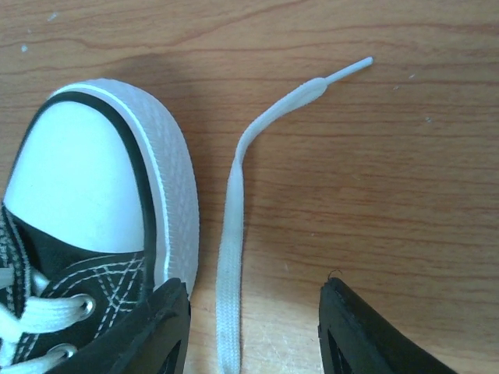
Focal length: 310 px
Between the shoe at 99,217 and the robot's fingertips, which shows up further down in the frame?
the robot's fingertips
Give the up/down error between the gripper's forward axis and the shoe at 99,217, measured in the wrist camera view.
up by 2.0 centimetres
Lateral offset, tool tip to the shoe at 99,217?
left by 5.0 centimetres
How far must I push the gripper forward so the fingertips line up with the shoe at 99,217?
roughly 1.2 centimetres
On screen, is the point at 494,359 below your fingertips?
yes
